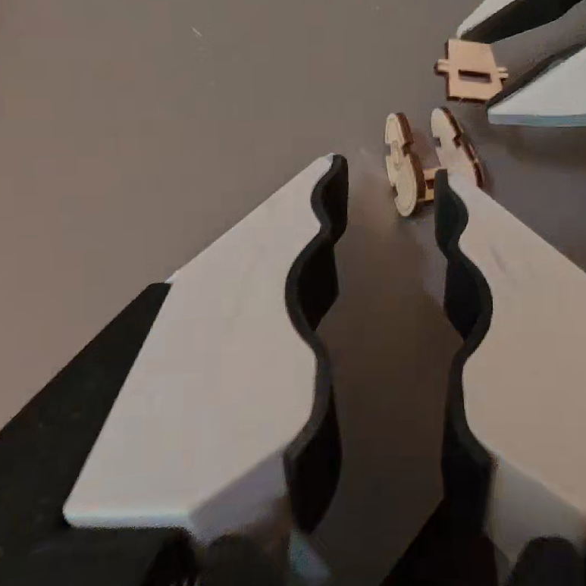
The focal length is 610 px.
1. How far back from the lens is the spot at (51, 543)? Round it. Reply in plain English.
The z-distance from the camera to the spot at (51, 543) is 7 centimetres.
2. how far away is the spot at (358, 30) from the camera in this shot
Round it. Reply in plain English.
The spot at (358, 30) lies at roughly 18 centimetres from the camera.
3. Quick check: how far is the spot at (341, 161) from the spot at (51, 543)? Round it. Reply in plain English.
The segment joining the spot at (341, 161) and the spot at (51, 543) has a length of 9 centimetres.
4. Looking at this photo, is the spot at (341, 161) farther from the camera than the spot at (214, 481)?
yes
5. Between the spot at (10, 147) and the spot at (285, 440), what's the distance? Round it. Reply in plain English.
The Euclidean distance from the spot at (10, 147) to the spot at (285, 440) measures 11 centimetres.
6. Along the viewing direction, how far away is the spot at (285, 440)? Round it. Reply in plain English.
The range from the camera to the spot at (285, 440) is 7 centimetres.
